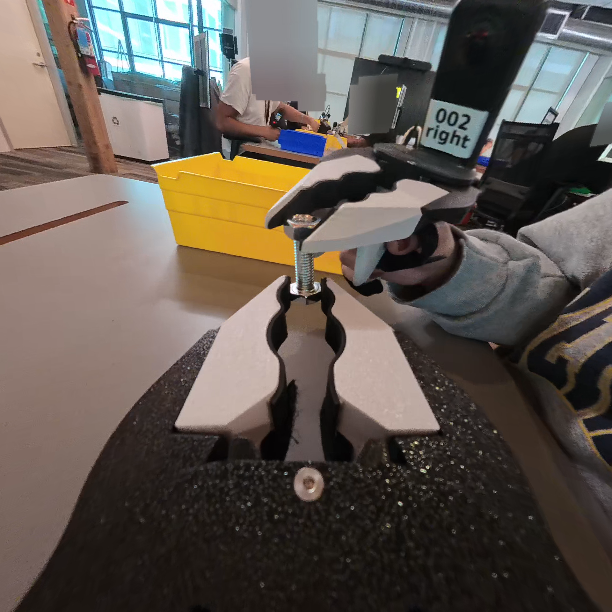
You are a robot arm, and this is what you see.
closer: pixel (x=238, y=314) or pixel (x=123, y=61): pixel (x=238, y=314)
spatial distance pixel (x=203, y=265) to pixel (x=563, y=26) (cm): 727
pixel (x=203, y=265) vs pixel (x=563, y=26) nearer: pixel (x=203, y=265)
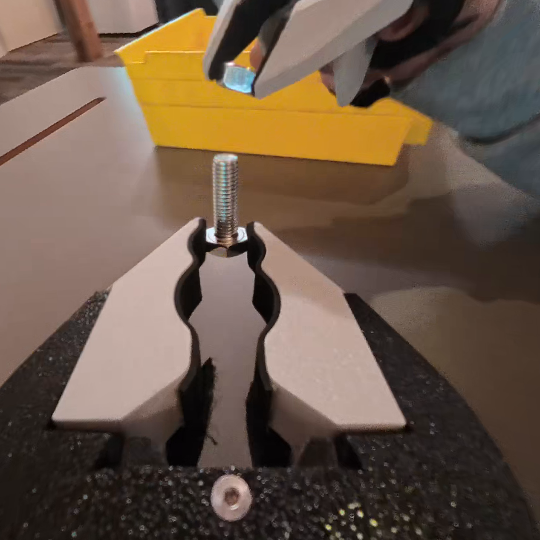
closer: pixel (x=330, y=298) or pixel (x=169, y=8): pixel (x=330, y=298)
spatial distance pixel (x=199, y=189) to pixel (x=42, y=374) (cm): 28
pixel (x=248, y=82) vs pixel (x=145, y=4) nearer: pixel (x=248, y=82)
